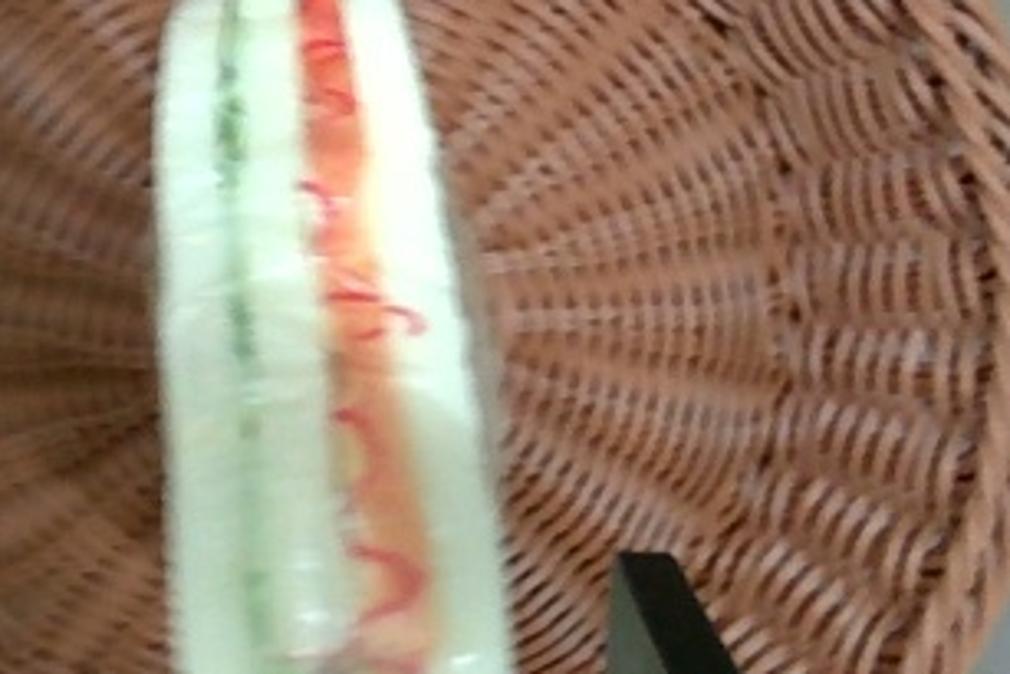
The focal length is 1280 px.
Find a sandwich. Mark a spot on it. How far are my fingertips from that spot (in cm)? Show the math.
Where the fingertips would meet: at (243, 570), depth ≈ 16.3 cm
Sandwich: at (324, 343), depth ≈ 20.0 cm
Forward = object depth - fingertip depth = 20.0 - 16.3 = 3.7 cm
Right of the fingertips ≈ 1.0 cm
Down from the fingertips ≈ -2.4 cm
Total distance = √(forward² + right² + down²) = √(3.7² + 1.0² + (-2.4)²) = 4.5 cm
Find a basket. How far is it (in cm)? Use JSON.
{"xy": [758, 11], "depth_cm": 27.6}
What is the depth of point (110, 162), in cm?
28.8
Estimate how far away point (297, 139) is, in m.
0.223
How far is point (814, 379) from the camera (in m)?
0.291
